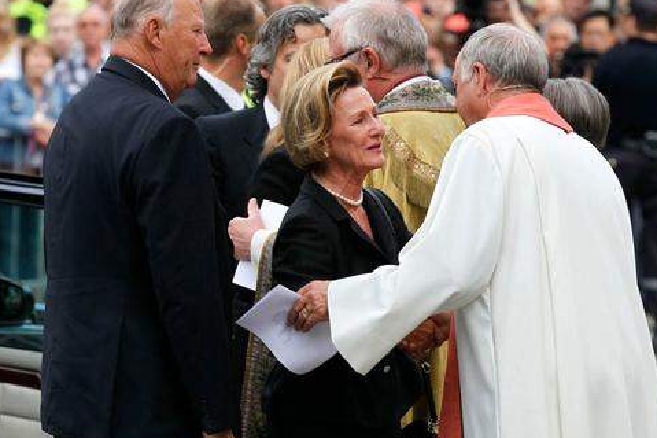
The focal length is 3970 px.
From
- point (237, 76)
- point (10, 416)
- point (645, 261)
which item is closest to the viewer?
point (10, 416)

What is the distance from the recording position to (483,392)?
377 inches

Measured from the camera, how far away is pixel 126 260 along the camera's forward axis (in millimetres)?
9794

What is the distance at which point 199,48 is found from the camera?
10321 mm

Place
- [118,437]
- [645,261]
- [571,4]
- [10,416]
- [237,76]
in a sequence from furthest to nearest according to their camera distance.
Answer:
1. [571,4]
2. [645,261]
3. [237,76]
4. [10,416]
5. [118,437]

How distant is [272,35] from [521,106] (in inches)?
142

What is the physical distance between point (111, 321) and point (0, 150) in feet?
57.1

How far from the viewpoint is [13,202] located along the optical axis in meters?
12.1

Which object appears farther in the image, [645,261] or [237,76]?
[645,261]

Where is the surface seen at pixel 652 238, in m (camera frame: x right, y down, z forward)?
(2.17, 0.13, 26.64)

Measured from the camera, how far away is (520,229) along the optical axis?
9.48m

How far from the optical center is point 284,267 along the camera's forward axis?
1029 centimetres

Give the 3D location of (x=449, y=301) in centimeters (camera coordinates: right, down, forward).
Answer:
(29, 20, 951)

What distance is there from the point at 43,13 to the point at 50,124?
562cm

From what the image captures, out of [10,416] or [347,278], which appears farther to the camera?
[10,416]

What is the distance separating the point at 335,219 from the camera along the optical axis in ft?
33.7

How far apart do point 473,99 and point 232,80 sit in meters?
5.21

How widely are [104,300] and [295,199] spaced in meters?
1.36

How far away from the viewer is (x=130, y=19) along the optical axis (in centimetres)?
1017

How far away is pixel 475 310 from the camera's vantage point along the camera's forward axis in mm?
9595

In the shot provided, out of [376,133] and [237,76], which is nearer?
[376,133]

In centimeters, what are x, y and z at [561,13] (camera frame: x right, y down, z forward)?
(202, -178, 3436)

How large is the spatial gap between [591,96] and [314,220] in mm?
1985
